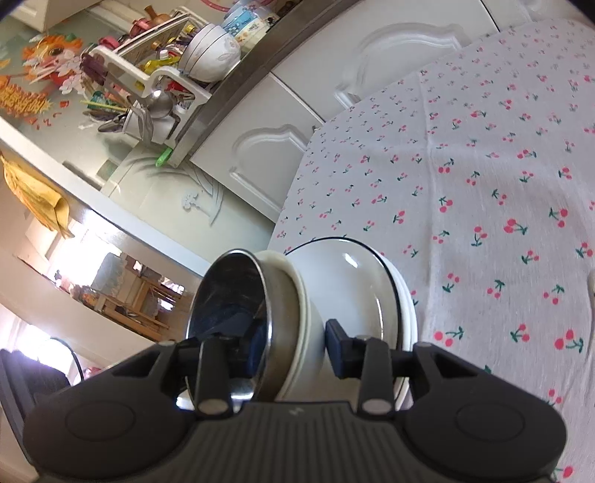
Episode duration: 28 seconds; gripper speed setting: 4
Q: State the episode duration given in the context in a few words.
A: 28 seconds
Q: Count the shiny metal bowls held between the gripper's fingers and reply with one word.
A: One
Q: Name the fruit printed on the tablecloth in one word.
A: Cherries
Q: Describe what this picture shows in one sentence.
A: A black gripper is at a metal bowl and a pale bowl beside a white plate with a dark rim on a patterned tablecloth, with kitchen cabinets and a rack of dishes in the background.
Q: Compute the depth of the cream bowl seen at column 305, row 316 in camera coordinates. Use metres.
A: 0.111 metres
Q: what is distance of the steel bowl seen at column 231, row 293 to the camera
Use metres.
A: 0.166 metres
